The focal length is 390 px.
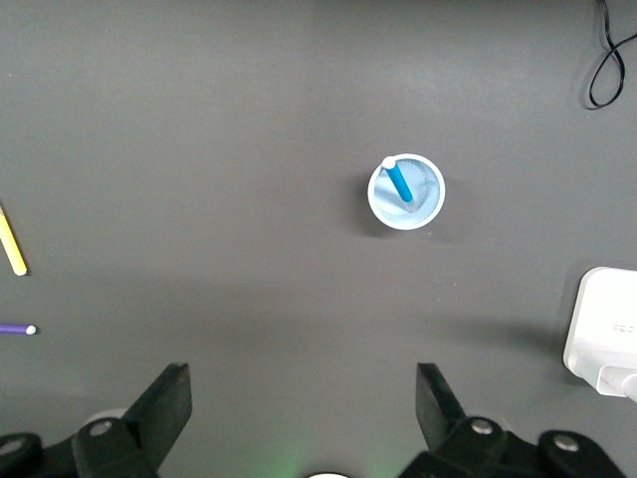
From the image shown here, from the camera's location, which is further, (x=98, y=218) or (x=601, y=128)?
(x=98, y=218)

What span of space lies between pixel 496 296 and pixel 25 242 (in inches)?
29.18

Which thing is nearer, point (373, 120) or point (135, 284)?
point (373, 120)

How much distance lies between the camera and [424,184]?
52.6cm

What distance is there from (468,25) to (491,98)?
10.0 cm

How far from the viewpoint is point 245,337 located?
24.14 inches

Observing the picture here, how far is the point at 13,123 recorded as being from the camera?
1.899 feet

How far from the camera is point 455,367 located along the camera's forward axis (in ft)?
1.96

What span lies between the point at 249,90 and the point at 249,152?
0.286 ft

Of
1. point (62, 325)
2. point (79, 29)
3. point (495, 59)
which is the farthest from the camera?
point (62, 325)

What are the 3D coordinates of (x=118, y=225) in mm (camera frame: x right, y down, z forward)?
(-315, -23, 596)

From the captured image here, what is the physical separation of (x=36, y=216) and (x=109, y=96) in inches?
8.97

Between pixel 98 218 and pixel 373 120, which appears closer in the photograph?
pixel 373 120

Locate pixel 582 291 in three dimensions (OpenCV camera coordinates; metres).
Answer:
(0.379, 0.074, 0.553)

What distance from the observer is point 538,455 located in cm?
9.8

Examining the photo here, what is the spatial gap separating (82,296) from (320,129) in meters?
0.47

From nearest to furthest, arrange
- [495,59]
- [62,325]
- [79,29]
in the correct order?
[495,59]
[79,29]
[62,325]

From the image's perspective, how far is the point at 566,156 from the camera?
52.9cm

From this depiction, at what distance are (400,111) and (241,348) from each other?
0.43 metres

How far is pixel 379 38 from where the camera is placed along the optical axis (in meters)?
0.52

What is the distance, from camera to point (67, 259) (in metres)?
0.61

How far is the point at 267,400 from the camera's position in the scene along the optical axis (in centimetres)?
63.1

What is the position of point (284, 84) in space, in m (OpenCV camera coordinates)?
(-0.052, -0.219, 0.540)
